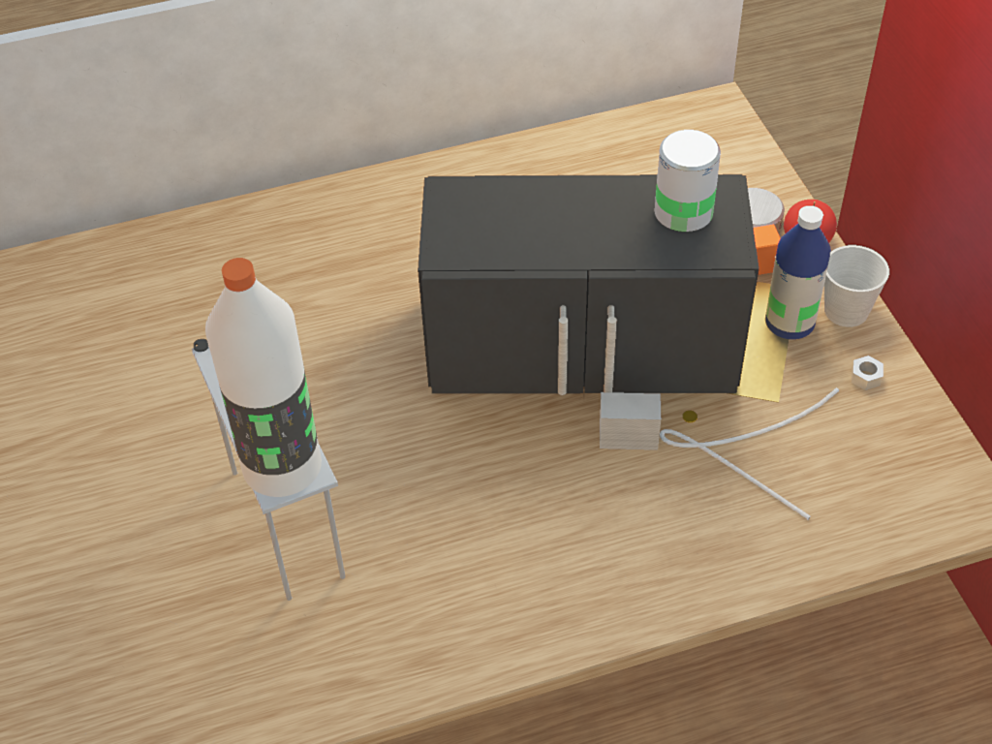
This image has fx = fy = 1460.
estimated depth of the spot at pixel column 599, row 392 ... 1.96m.
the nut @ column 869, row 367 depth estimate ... 1.97m.
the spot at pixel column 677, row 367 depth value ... 1.91m.
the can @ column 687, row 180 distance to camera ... 1.76m.
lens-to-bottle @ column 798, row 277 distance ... 1.92m.
